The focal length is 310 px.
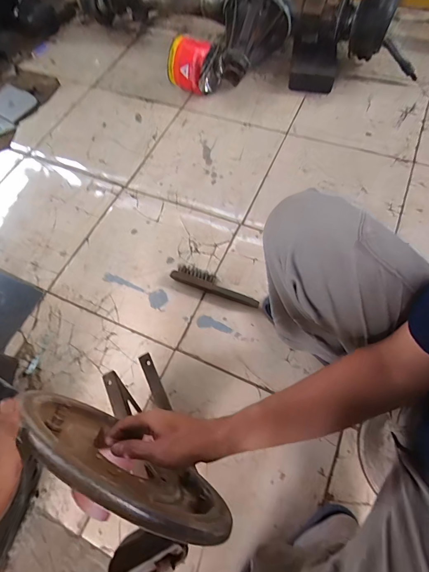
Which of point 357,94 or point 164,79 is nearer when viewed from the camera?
point 357,94

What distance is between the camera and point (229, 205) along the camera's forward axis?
0.965 meters

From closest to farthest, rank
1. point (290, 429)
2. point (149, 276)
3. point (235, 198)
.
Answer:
point (290, 429), point (149, 276), point (235, 198)

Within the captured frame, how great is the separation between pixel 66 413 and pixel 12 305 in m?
0.553

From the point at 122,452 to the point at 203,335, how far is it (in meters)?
0.422

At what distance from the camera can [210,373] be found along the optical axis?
2.405 feet

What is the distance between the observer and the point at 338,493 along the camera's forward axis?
60.3cm

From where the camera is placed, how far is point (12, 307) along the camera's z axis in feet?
2.800

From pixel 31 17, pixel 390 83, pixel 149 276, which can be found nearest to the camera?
pixel 149 276

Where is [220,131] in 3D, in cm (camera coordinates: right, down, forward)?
(2.1, -54.7, 110.5)

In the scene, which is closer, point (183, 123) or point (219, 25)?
point (183, 123)

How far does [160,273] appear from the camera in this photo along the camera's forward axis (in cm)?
85.6

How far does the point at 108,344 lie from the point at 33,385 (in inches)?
7.79

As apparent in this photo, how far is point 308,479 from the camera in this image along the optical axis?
623 mm

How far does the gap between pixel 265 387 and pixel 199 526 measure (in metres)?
0.426

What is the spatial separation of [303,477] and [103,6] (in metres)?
1.812

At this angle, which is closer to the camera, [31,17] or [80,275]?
[80,275]

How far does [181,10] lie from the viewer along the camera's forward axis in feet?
4.032

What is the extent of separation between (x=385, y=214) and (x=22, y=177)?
1.149m

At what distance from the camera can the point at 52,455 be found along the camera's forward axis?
0.274 m

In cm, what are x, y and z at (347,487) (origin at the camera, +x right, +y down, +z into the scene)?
(25.7, 39.0, 60.6)

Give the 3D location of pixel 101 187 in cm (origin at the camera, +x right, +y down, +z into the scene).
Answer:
(-36.6, -32.0, 101.5)

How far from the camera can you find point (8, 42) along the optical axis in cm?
139.7
